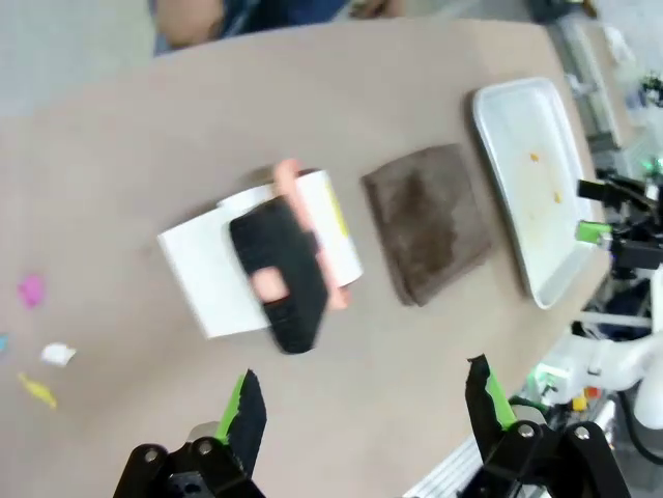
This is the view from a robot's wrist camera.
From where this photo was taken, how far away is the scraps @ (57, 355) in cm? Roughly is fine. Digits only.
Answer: 25
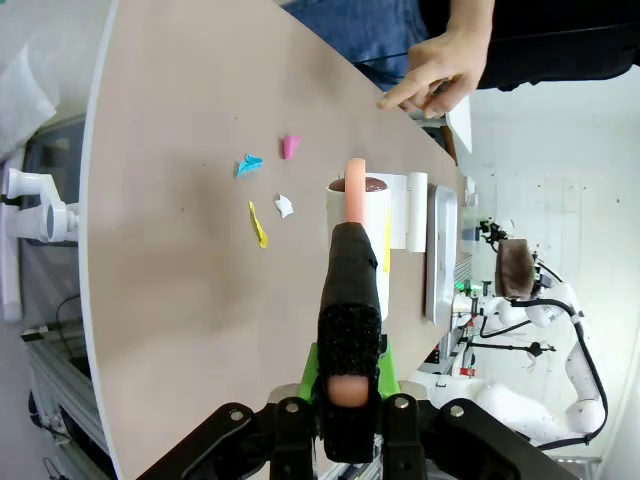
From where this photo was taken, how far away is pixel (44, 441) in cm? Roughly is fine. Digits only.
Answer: 70
